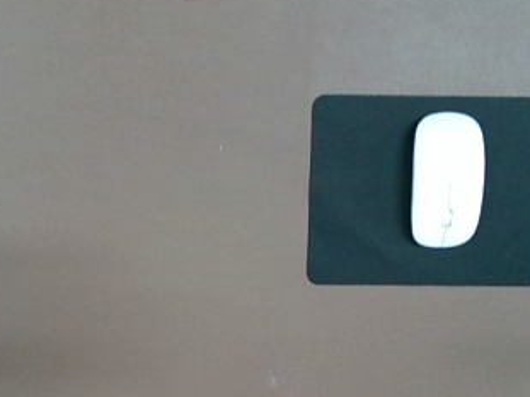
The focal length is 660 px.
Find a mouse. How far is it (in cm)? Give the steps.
Position in the image: (449, 149)
Opposite edges: (446, 248), (450, 112)
Size in the image = sqrt((450 - 446)^2 + (248 - 112)^2) = 136 px
Physical size: about 11.4 cm
Depth = focal length * physical size / size in the image = 660 * 11.4 / 136 = 55.3 cm
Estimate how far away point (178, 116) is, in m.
0.554
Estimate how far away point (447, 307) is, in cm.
58.2
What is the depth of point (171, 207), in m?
0.568
